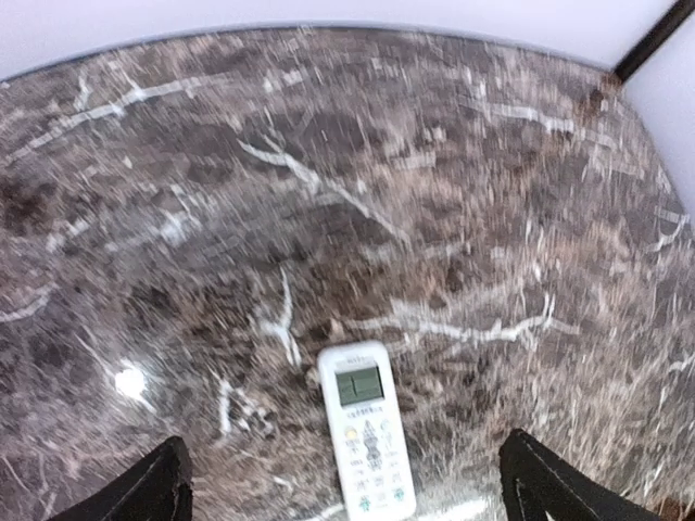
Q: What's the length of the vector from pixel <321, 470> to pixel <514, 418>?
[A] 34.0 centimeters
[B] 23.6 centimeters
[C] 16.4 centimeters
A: C
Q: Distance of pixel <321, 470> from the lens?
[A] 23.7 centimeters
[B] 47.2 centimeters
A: A
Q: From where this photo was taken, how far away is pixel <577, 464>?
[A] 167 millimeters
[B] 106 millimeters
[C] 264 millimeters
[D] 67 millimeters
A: C
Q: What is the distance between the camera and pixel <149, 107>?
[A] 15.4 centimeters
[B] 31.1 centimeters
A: B
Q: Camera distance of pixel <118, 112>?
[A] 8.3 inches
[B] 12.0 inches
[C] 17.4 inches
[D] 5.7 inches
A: B
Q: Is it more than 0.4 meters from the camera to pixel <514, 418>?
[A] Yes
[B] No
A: B
